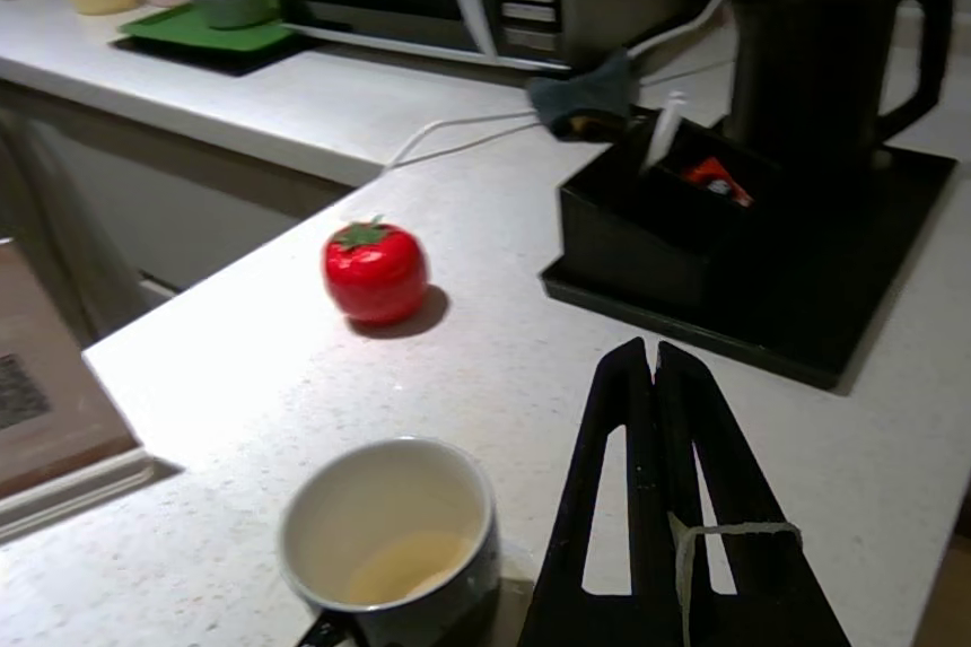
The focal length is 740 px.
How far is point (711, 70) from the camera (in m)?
0.913
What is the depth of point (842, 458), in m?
0.442
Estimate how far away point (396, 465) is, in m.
0.332
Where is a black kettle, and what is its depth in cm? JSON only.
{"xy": [815, 33], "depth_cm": 55.3}
